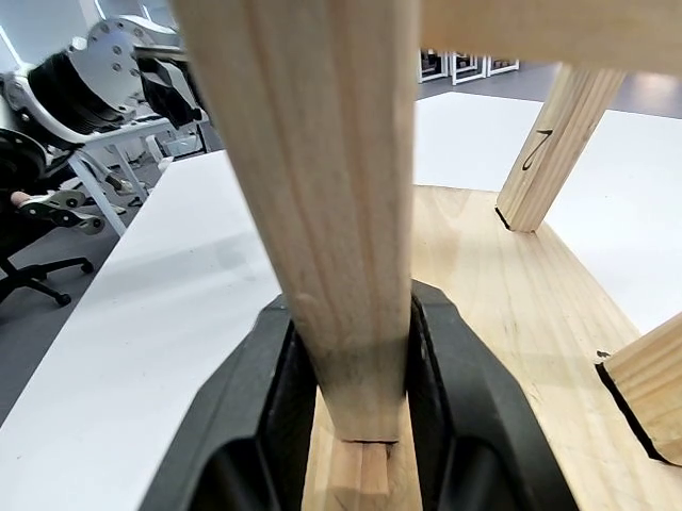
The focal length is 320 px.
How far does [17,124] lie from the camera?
0.271m

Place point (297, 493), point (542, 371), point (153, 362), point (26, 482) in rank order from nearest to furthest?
1. point (297, 493)
2. point (542, 371)
3. point (26, 482)
4. point (153, 362)

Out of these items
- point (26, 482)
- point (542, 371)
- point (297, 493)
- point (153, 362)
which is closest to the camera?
point (297, 493)

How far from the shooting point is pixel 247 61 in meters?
0.038

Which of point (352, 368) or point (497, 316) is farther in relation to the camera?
point (497, 316)

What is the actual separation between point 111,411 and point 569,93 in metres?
0.314

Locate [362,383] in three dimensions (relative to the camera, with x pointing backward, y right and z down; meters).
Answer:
(-0.080, 0.002, 0.028)

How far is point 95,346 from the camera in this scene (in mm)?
242

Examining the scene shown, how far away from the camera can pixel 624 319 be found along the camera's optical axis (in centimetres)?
14.7

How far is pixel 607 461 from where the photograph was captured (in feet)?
0.323

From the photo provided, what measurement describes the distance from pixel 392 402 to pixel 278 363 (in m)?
0.040

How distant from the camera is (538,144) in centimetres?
19.7

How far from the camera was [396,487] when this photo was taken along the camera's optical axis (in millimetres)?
99

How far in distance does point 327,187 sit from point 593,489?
11.4 centimetres

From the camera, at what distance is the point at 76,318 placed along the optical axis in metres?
0.275

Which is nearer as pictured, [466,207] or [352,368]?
[352,368]

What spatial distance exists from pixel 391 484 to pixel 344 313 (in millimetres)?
69

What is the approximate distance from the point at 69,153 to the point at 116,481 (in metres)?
0.309

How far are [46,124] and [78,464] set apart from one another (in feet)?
0.921

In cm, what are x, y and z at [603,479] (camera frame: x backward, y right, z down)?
(-9.5, 7.4, 6.2)

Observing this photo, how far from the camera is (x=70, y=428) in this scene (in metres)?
0.185

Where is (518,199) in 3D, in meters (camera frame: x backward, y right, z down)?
(-0.215, 0.108, -0.047)

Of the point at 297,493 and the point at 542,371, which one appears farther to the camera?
the point at 542,371
